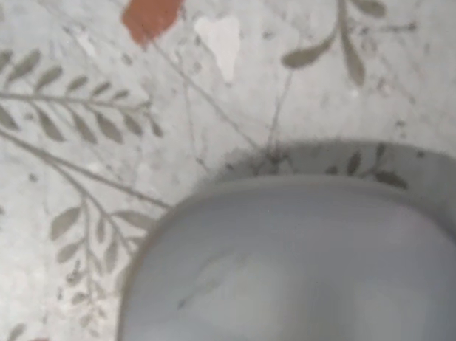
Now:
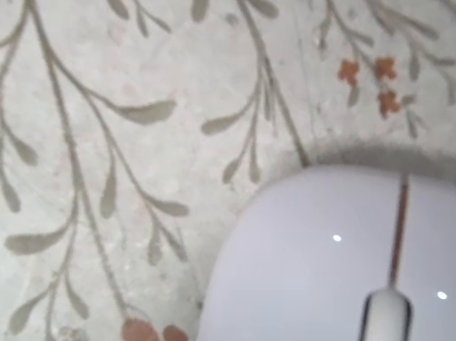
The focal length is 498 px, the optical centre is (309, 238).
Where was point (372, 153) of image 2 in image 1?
out of view
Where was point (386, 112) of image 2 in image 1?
out of view
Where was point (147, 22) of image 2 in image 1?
out of view
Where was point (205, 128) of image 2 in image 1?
out of view
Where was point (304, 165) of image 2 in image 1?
out of view
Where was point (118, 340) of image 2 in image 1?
out of view
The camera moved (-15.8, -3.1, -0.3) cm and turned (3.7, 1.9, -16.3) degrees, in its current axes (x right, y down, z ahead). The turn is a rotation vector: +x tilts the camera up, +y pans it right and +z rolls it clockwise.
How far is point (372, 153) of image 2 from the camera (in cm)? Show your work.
Same point in image 1: out of view, so can't triangulate
Depth by eye ≈ 8.8 cm
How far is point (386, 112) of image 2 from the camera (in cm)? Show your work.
Same point in image 1: out of view, so can't triangulate
Depth by eye ≈ 8.7 cm
